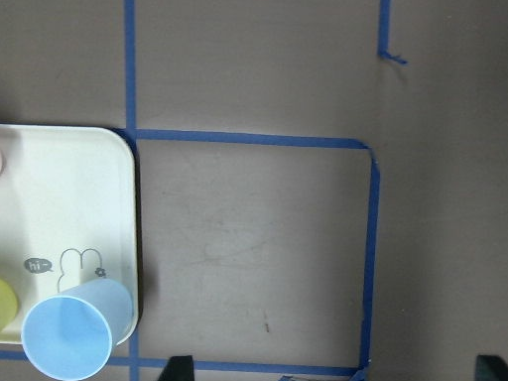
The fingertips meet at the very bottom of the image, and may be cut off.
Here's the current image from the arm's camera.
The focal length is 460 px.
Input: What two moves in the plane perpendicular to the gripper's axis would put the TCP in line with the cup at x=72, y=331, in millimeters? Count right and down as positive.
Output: -238, 103
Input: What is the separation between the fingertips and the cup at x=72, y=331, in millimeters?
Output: 376
